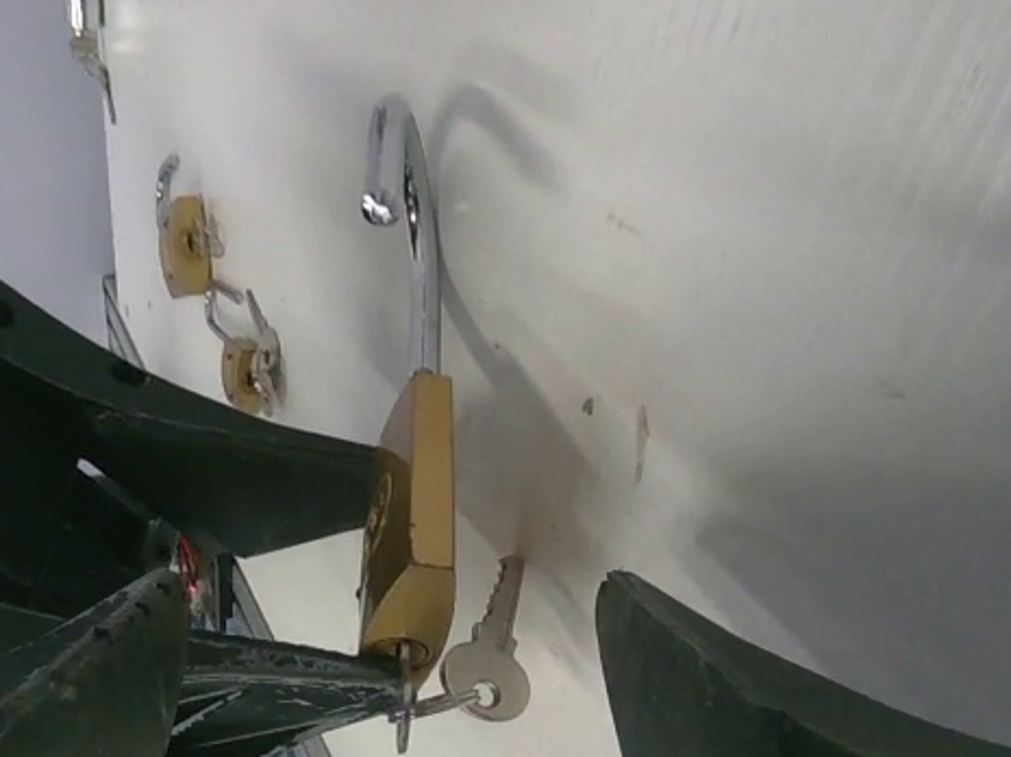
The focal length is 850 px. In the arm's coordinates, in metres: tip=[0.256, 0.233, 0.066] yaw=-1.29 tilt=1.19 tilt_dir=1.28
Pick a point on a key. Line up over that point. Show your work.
Key: at (481, 664)
Spot straight below the gripper: (440, 574)
Gap right in the image ≈ -0.012 m (measured in the arm's xy plane; from this camera angle, the point appears right of the landing spot)
Gap up in the image ≈ -0.031 m
Image right, in the arm's axes = (cos(yaw), sin(yaw)) = (cos(-1.29), sin(-1.29)) = (0.277, -0.961)
Image up, in the arm's axes = (-sin(yaw), cos(yaw)) = (0.961, 0.277)
Move = gap right × image right + gap up × image up = -0.012 × (0.277, -0.961) + (-0.031) × (0.961, 0.277) = (-0.033, 0.003) m
Goal = tip + move = (0.256, 0.233) + (-0.033, 0.003) = (0.223, 0.236) m
Length of the move = √((-0.033)² + 0.003²) = 0.033 m
Lined up to begin with (within 0.02 m)? 0.033 ≥ 0.02, so no
